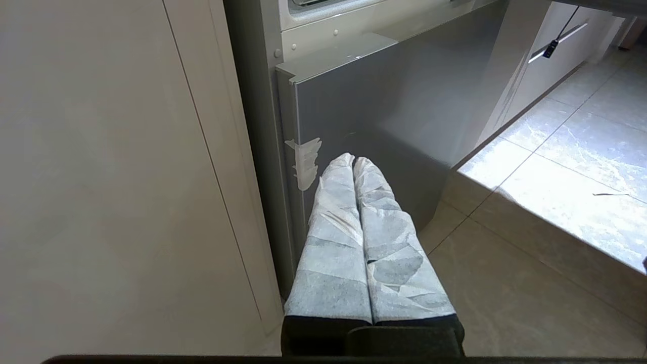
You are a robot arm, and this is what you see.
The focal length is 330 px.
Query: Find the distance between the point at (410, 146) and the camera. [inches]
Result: 28.5in
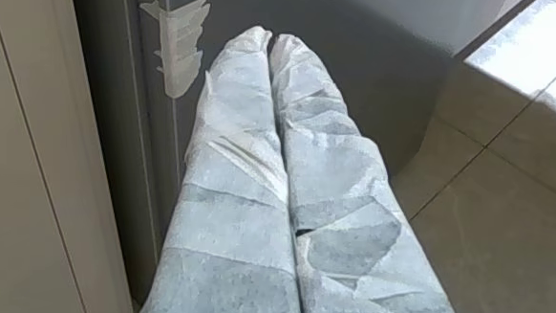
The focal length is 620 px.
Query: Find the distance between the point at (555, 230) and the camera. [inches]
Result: 48.7in
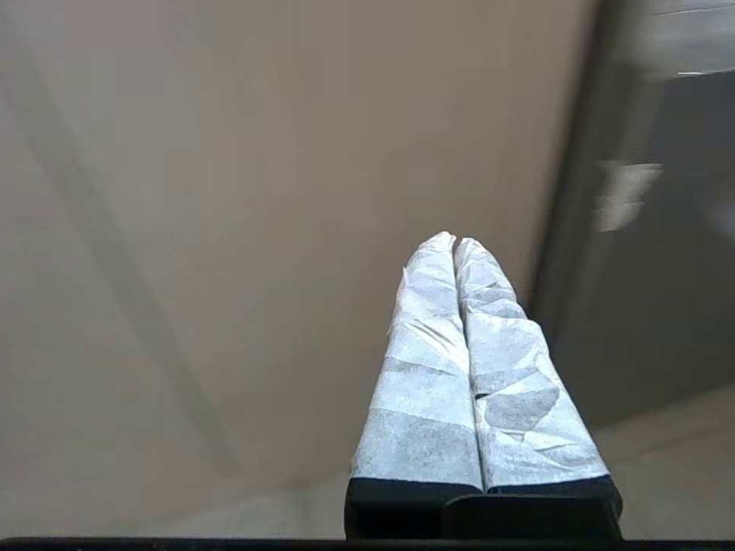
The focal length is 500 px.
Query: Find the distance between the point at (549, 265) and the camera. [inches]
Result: 28.1in
